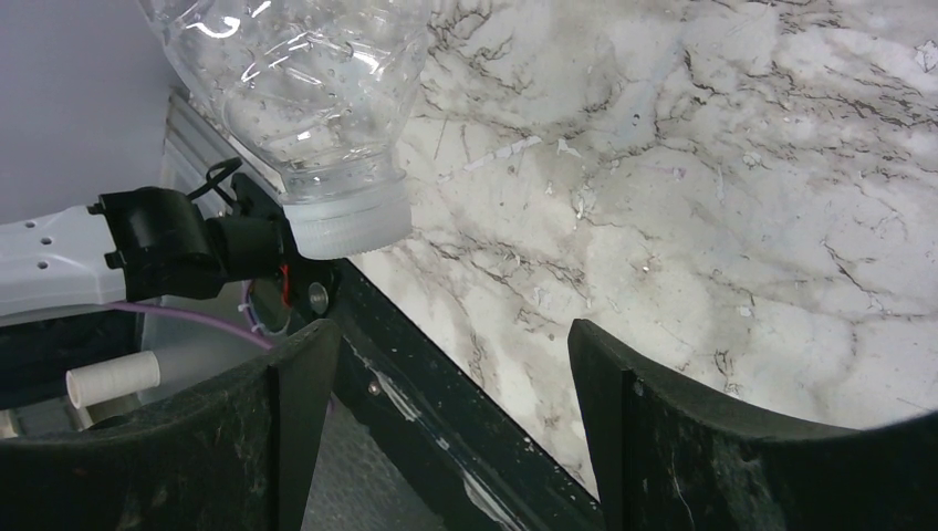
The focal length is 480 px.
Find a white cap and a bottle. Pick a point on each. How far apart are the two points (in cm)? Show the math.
White cap: pixel (350, 226), depth ~ 11.6 cm
Bottle: pixel (301, 69), depth ~ 9.8 cm
Offset across the image ~ 3.1 cm
Depth offset = 11.6 - 9.8 = 1.8 cm
Distance = sqrt(offset across the image**2 + depth offset**2) = sqrt(3.1**2 + 1.8**2) = 3.6 cm
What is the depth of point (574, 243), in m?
0.288
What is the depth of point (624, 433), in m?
0.099
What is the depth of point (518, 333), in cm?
32.2
